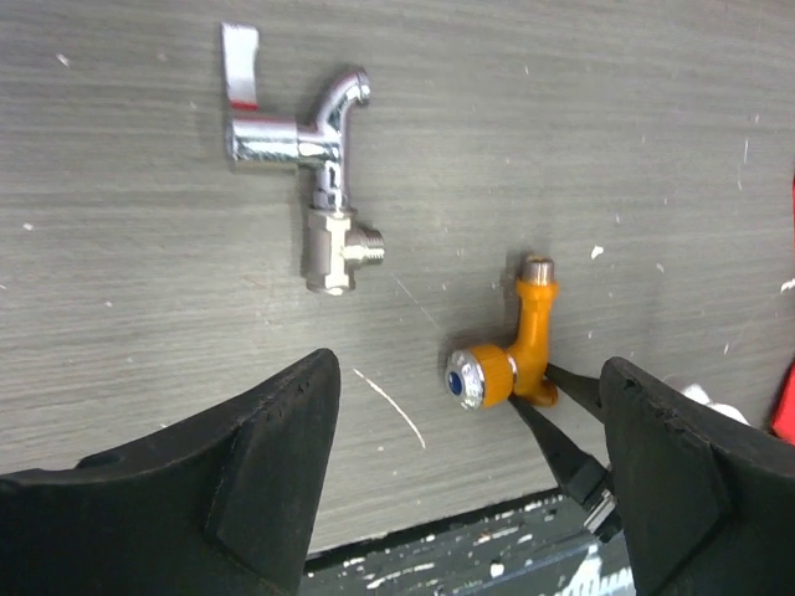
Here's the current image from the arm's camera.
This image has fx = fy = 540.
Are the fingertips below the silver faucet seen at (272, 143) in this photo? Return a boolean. True
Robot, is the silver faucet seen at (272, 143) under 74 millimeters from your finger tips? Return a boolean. False
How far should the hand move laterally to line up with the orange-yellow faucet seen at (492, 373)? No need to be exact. 13 millimeters to the right
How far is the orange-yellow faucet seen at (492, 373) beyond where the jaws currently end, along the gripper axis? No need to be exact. About 94 millimeters
